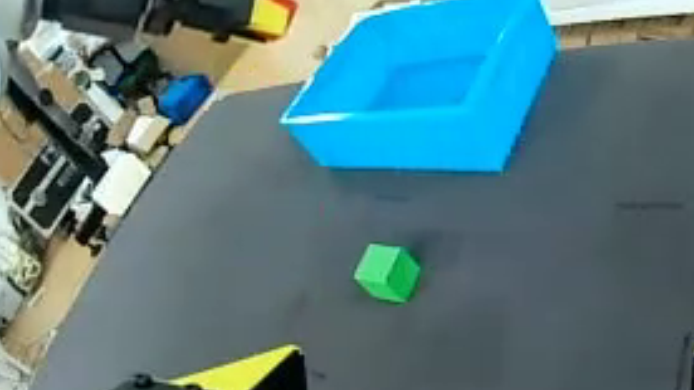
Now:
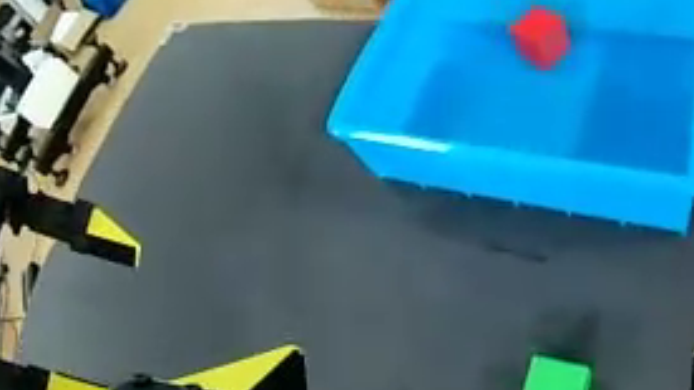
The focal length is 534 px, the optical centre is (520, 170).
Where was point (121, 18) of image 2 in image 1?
[195, 124]
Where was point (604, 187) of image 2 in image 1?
[430, 132]
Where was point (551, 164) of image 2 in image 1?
[390, 116]
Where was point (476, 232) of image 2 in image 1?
[374, 190]
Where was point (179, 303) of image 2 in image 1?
[189, 264]
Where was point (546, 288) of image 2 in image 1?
[408, 217]
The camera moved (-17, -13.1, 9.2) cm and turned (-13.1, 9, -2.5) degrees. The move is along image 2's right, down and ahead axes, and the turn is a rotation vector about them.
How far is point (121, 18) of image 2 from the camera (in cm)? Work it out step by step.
Match in image 1: (195, 124)
Lens distortion: too large to triangulate
Depth by eye ≈ 214.8 cm
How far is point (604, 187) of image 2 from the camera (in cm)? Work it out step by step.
Match in image 1: (430, 132)
Lens distortion: small
With the camera's turn undone = (430, 132) rotated by (13.1, -9, 2.5) degrees = (339, -6)
Parallax in x = 339 − 604 = -265 px
Pixels from centre = 339 − 520 = -181 px
Depth = (focal length × move right − pixels from centre × move ahead) ÷ parallax = (534 × (-17) − (-181) × 9.2) ÷ (-265) = (-9078 − (-1665.2)) ÷ (-265) = -7412.8 ÷ (-265) = 28.0 cm
